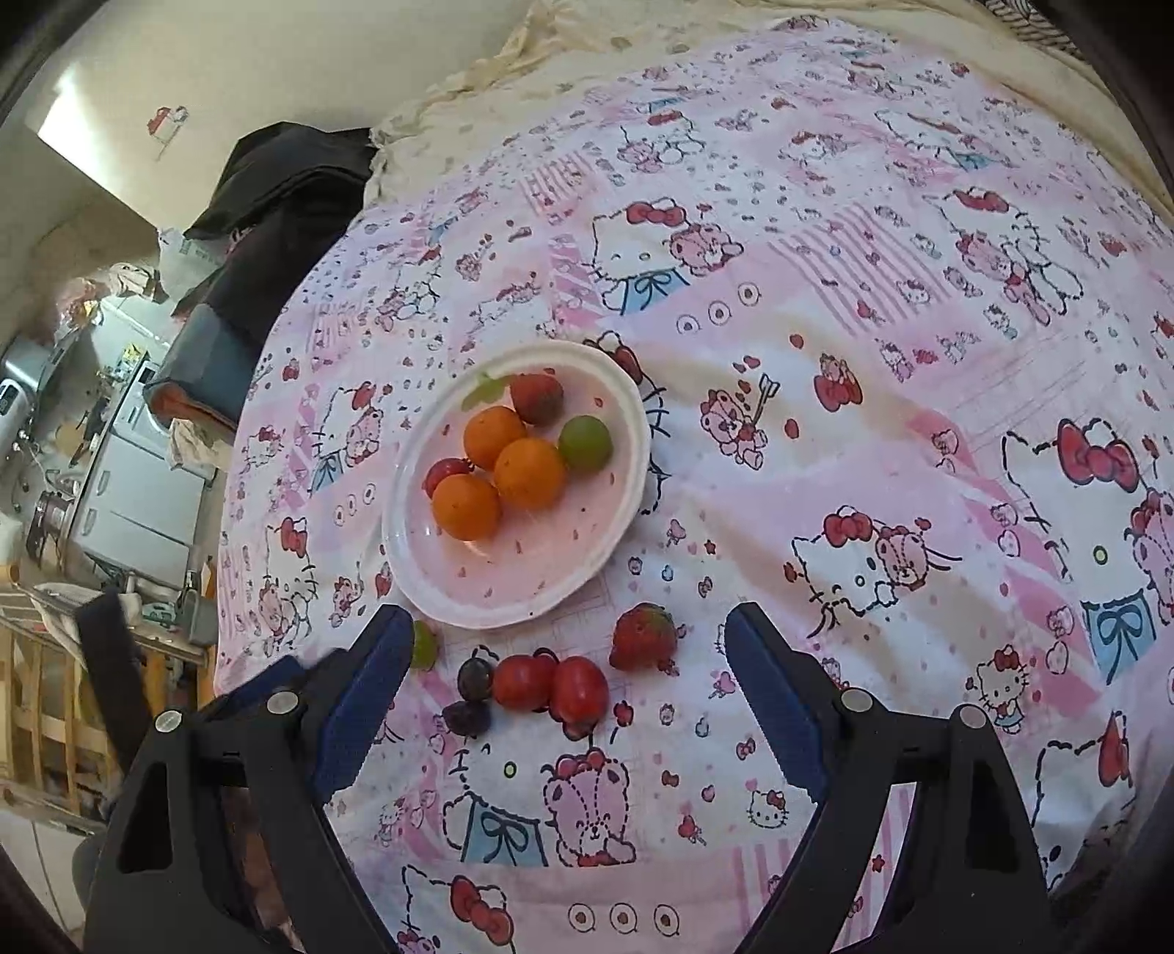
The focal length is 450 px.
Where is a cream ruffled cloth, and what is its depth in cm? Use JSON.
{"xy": [507, 100], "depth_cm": 73.5}
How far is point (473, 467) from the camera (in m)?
0.306
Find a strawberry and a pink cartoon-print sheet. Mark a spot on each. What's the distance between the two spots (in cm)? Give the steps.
Strawberry: at (642, 641), depth: about 19.4 cm
Pink cartoon-print sheet: at (886, 306), depth: about 18.9 cm
Gap across the image: about 22.1 cm
Depth gap = 19.4 - 18.9 = 0.5 cm
Total distance = sqrt(gap across the image^2 + depth gap^2) = sqrt(22.1^2 + 0.5^2) = 22.1 cm
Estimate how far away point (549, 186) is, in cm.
41.6
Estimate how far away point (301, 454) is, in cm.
40.8
